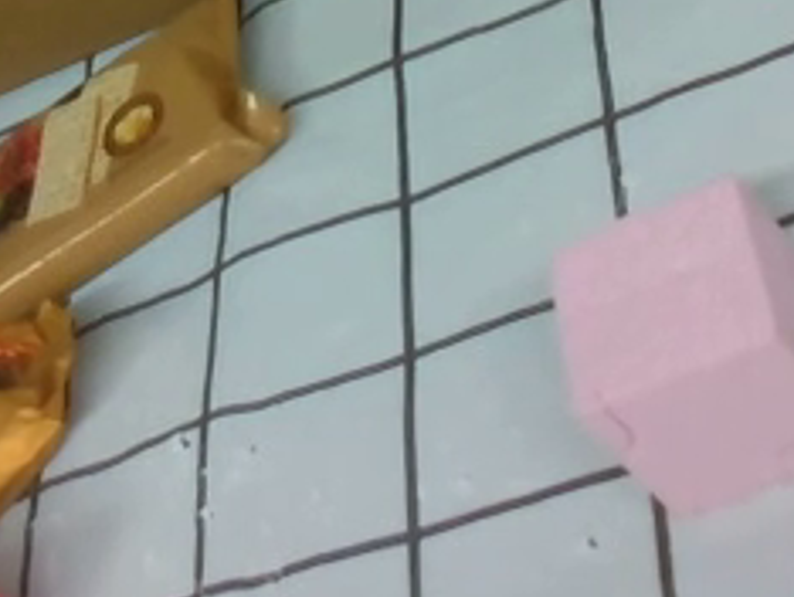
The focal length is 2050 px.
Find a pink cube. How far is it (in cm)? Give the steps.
Pixel: (704, 340)
Edges: (656, 207), (752, 497)
Span in pixels = √((752 − 656)² + (497 − 207)²) = 305 px
Actual span ≈ 5.1 cm
Depth = focal length × actual span / span in pixels = 2050 × 5.1 / 305 = 34.3 cm
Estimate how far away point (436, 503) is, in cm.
38.7
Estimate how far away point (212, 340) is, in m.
0.450
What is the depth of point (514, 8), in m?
0.457
